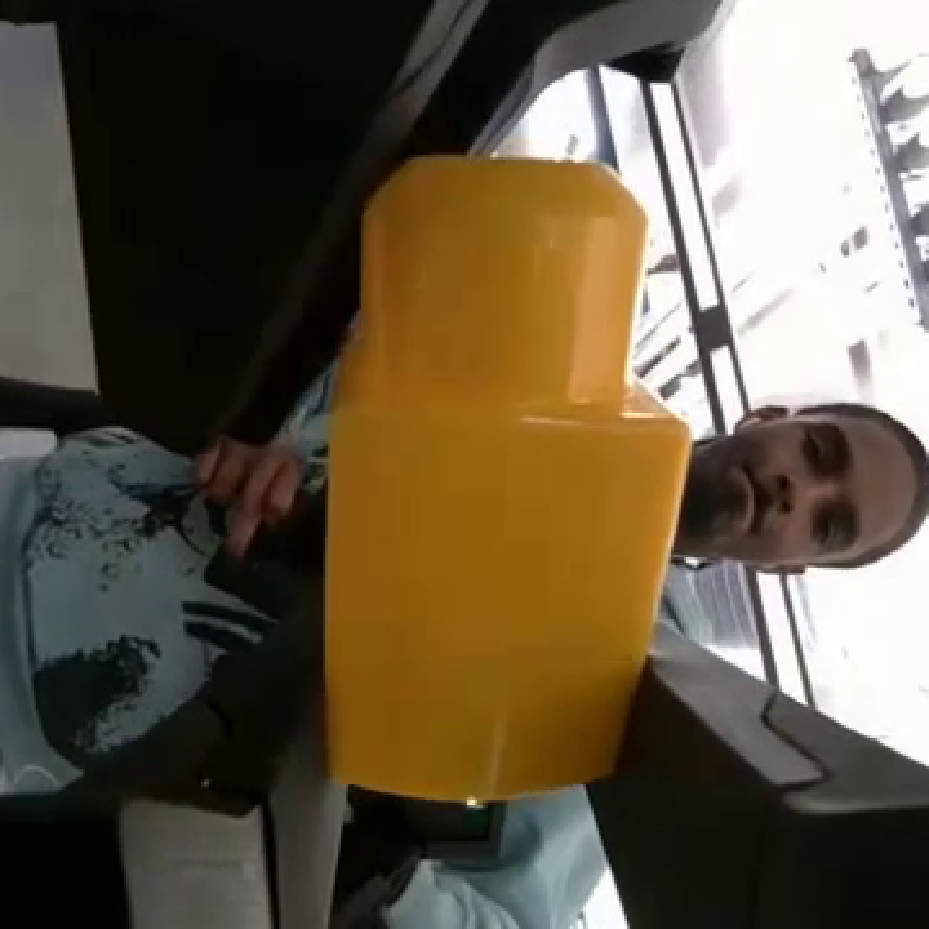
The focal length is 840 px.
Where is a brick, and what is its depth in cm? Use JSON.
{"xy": [489, 465], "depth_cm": 7.3}
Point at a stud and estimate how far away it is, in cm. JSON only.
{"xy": [468, 708], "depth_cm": 7.8}
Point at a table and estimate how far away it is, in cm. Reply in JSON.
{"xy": [205, 220], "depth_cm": 7.2}
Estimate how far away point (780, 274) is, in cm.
286.3
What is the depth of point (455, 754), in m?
0.079
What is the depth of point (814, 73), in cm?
262.1
